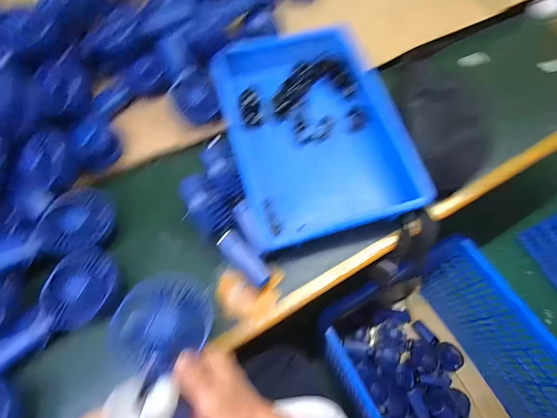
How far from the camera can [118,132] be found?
1.595ft

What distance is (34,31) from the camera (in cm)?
45.4

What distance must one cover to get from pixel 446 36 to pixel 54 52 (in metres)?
0.735

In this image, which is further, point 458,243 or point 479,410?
point 479,410

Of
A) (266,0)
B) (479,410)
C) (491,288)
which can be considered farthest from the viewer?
(479,410)

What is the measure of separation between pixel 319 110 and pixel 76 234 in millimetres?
420

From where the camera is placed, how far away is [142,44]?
52.0cm

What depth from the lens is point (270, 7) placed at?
61.2 cm

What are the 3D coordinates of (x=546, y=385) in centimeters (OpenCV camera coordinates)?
(68.0, 44.8, 68.6)

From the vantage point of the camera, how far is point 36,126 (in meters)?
0.415

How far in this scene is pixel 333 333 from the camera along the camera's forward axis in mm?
674

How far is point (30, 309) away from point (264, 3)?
2.150 feet

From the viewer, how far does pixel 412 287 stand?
977 mm

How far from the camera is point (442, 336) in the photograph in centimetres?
99.1

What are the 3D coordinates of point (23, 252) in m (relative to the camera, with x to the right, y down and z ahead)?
(-0.334, 0.058, 0.399)

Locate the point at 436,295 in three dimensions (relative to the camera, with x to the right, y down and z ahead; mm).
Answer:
(550, 302, 968)

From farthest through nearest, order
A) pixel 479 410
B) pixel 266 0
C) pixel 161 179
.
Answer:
pixel 479 410
pixel 266 0
pixel 161 179

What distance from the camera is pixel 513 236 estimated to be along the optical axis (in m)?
1.159

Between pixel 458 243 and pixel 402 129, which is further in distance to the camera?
pixel 458 243

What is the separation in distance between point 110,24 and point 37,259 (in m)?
0.402

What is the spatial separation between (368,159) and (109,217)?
1.330ft

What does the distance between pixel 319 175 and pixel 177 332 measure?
30.6 cm

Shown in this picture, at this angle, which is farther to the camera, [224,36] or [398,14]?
[398,14]
